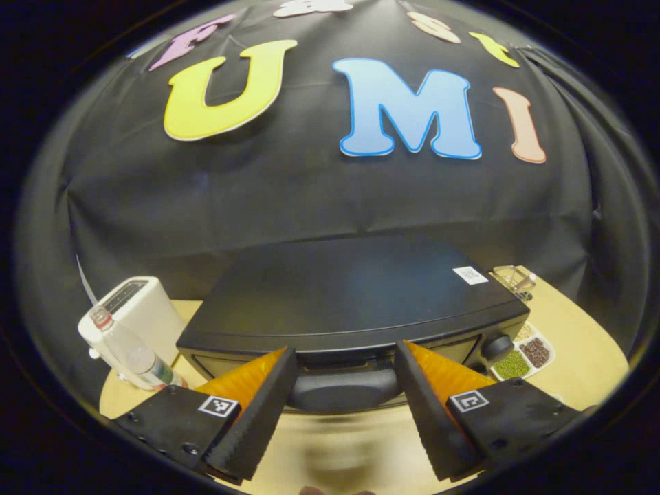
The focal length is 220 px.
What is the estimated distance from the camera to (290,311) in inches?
7.66

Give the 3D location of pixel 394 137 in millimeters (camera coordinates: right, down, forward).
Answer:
(135, -268, 404)

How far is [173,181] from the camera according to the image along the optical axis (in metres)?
0.404

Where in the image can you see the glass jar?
(513,278)

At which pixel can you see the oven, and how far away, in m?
[346, 302], 0.201 m

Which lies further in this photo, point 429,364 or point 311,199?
point 311,199

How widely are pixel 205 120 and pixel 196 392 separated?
53.7 cm

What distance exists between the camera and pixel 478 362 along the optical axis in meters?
0.174

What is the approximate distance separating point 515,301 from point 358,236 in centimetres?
36.2

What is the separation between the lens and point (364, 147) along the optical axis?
0.411 m

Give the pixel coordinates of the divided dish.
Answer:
(521, 354)

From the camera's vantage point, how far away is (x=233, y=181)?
1.384ft

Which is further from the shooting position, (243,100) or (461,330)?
(243,100)

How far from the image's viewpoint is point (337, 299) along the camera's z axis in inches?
8.22

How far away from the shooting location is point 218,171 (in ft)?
1.341

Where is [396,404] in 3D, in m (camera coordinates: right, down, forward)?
(0.085, 0.236, 0.210)

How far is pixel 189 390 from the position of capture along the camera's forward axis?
0.063 metres

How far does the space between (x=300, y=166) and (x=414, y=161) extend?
0.806 feet

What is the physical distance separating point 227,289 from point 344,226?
0.984 ft

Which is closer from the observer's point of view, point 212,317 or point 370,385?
point 370,385

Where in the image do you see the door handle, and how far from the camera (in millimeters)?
(342, 388), 116 millimeters
